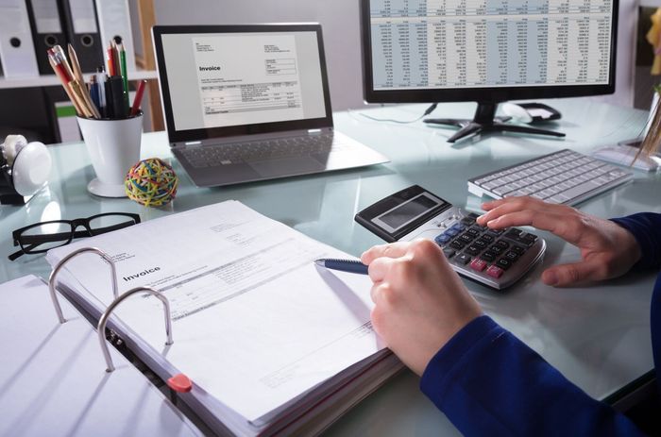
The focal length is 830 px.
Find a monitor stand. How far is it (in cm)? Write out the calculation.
Position in the image: (487, 125)
Edge pixels: (423, 121), (563, 134)
Span in pixels = √((563 − 423)² + (134 − 121)²) = 141 px
Physical span ≈ 23.4 cm
Depth = focal length × physical span / span in pixels = 830 × 23.4 / 141 = 137.7 cm
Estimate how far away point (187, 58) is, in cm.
118.1
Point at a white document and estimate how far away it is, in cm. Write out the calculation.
Position in the image: (237, 303)
Edge pixels: (56, 249), (373, 354)
Span in pixels = √((373 − 56)² + (354 − 249)²) = 334 px
Physical span ≈ 31.6 cm
Depth = focal length × physical span / span in pixels = 830 × 31.6 / 334 = 78.5 cm
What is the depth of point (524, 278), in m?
0.865
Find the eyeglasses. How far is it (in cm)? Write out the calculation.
Position in the image: (67, 231)
Edge pixels: (14, 243), (139, 215)
Span in pixels = √((139 − 14)² + (243 − 215)²) = 128 px
Physical span ≈ 14.6 cm
Depth = focal length × physical span / span in pixels = 830 × 14.6 / 128 = 94.7 cm
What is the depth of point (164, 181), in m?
1.012
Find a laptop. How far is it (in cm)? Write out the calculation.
Position in the image: (250, 103)
Edge pixels: (156, 56), (386, 161)
Span in pixels = √((386 − 156)² + (161 − 56)²) = 253 px
Physical span ≈ 37.2 cm
Depth = focal length × physical span / span in pixels = 830 × 37.2 / 253 = 122.0 cm
